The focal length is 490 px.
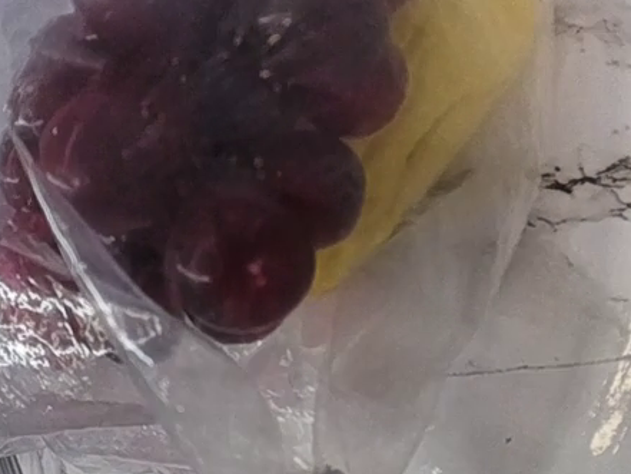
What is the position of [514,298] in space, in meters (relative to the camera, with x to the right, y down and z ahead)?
(0.046, 0.014, 0.108)

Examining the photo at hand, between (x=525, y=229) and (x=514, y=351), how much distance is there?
28 millimetres

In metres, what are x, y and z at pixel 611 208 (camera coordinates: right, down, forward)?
(0.065, -0.007, 0.096)

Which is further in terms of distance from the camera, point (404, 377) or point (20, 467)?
point (20, 467)

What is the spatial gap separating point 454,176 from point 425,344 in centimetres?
4.1

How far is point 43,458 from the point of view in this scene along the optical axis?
0.302 m

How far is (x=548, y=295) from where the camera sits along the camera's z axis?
10.2 cm

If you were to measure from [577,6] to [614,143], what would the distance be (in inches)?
1.57

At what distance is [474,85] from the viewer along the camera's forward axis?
10.6 centimetres

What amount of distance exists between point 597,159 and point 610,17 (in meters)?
0.038

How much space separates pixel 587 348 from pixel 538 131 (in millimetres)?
52

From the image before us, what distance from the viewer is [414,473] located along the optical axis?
11.5cm

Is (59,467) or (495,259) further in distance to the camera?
(59,467)

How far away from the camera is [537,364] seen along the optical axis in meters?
0.101

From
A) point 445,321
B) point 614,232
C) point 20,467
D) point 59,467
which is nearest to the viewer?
point 614,232

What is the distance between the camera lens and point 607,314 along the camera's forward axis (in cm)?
9.2

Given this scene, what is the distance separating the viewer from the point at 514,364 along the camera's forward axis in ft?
0.343

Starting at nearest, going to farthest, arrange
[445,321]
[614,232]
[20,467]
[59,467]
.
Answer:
[614,232] → [445,321] → [59,467] → [20,467]

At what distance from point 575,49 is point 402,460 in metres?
0.113

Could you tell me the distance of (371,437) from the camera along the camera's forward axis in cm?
11.6

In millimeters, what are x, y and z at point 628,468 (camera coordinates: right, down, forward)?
(66, 48, 81)

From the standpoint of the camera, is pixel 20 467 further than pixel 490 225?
Yes

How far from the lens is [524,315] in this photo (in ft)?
0.347
